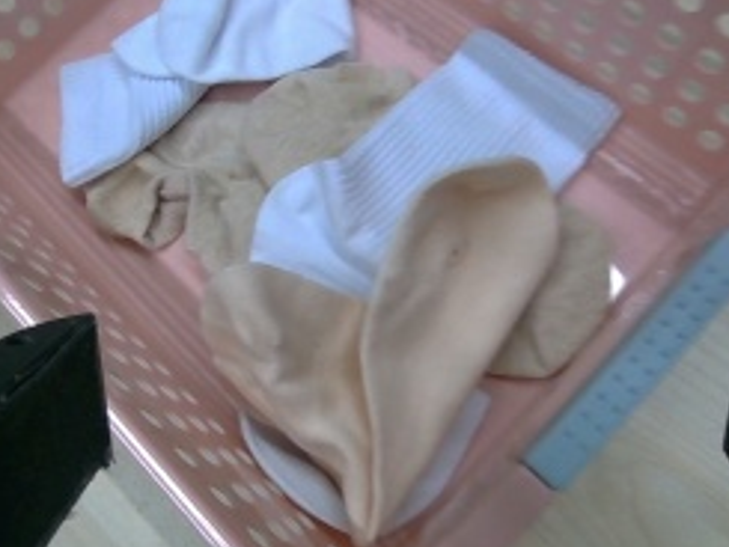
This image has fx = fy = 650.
Relative to the camera, is the surface at (706, 236) farther off than the white sock @ (444, 150)? Not visible? Then just say null.

no

Please determine how far apart the top tan sock @ (429, 328) and the surface at (584, 135) are. Measure in centimeters. Not visible? Then just say null.

approx. 10.4cm

